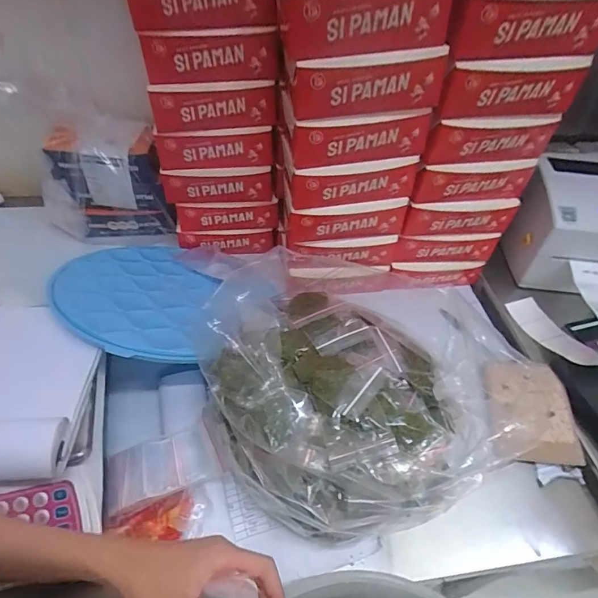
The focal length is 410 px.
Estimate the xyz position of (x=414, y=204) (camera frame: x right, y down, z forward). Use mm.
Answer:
(178, -145, 641)

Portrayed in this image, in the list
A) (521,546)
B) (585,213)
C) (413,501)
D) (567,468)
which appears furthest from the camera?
(585,213)

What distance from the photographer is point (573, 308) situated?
730 mm

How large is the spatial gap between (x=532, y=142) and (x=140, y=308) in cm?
59.7

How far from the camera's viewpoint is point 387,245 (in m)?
0.69

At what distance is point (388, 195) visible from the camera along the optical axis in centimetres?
62.5

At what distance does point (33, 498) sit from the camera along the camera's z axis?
41.7cm

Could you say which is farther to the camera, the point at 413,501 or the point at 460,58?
the point at 460,58

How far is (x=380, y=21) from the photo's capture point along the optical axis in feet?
1.49

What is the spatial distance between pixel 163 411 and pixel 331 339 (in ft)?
0.83

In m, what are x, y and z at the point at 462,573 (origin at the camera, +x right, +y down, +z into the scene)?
(0.187, 0.315, 0.460)

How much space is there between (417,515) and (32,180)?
0.90 m

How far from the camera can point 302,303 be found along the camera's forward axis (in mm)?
550

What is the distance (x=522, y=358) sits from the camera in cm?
65.1

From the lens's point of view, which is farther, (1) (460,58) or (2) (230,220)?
(2) (230,220)

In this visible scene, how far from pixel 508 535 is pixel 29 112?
37.71 inches

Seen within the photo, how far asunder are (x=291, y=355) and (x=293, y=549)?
0.22 m

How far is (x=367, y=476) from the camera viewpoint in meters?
0.41

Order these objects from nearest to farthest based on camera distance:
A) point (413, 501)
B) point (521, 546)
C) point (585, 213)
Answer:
point (413, 501) < point (521, 546) < point (585, 213)

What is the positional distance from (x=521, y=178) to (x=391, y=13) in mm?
328

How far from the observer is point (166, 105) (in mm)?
603

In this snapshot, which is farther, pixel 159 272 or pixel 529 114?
pixel 159 272

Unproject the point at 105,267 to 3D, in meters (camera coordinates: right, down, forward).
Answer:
(-0.305, -0.049, 0.656)
